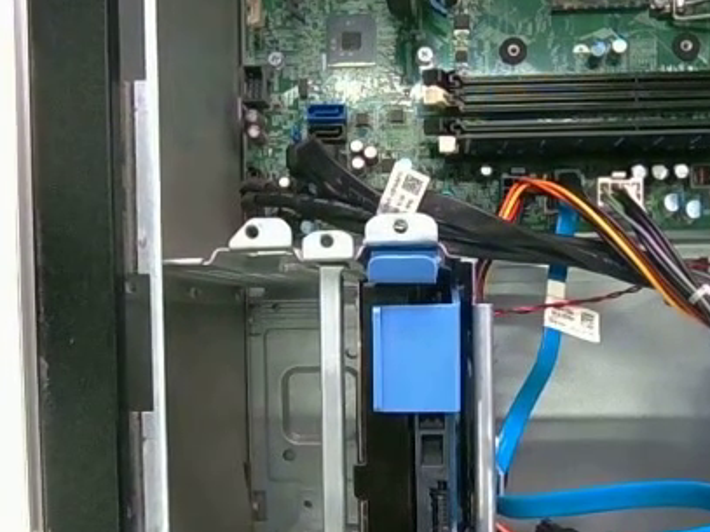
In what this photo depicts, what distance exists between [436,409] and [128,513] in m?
0.075

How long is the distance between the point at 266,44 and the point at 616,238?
176mm

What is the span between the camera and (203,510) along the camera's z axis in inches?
9.60

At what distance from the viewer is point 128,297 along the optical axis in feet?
0.532

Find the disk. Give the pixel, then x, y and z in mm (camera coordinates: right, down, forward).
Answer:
[416, 353], at (15, 21, 166)

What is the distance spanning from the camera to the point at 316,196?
268mm

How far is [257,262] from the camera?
0.184m

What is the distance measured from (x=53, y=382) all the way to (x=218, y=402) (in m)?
0.122

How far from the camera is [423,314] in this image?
16.6 centimetres

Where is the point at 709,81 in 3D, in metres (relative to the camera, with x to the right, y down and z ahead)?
(0.151, -0.079, 0.291)

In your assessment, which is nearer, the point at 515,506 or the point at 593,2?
the point at 515,506

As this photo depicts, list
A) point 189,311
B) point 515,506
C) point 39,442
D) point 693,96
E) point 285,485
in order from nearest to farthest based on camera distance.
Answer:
point 39,442 < point 515,506 < point 189,311 < point 693,96 < point 285,485

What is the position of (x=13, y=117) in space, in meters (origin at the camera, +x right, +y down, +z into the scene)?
(-0.166, -0.071, 0.356)

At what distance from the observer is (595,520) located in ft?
1.009

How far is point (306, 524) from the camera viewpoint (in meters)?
0.314

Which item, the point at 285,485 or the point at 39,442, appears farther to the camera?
the point at 285,485

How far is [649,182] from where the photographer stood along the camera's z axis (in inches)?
11.50

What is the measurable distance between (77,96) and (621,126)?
215mm
